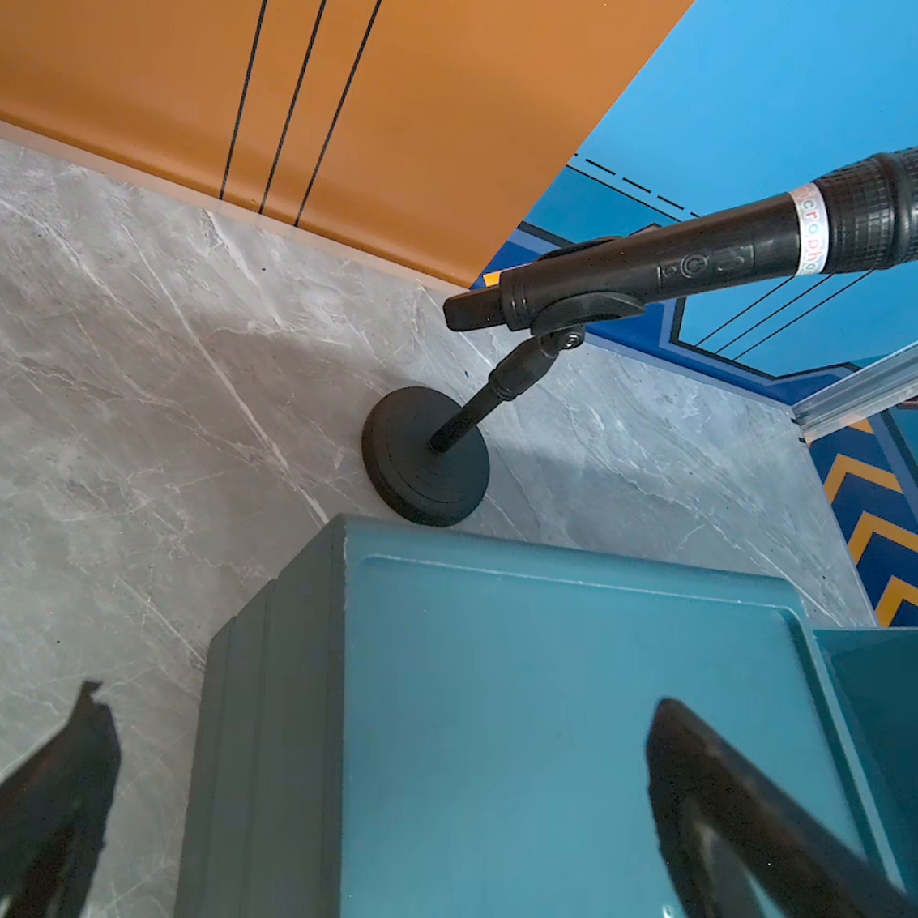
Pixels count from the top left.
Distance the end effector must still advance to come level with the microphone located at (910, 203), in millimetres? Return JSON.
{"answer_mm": 166}

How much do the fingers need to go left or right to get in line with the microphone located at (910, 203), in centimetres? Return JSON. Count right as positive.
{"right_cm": 20.7}

